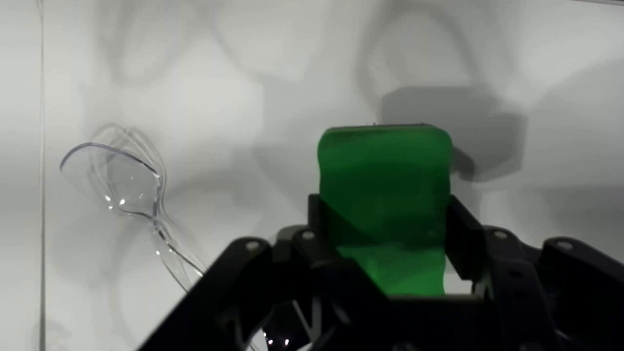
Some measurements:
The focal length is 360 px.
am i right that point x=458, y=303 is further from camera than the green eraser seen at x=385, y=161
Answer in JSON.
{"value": false}
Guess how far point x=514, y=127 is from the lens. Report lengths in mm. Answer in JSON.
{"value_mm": 197}
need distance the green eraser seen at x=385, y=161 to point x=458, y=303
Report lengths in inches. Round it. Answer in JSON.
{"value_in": 3}
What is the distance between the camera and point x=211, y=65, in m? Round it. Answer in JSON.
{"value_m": 0.25}
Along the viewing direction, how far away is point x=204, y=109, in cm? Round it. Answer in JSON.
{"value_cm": 25}
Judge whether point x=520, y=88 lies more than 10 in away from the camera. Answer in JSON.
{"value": false}
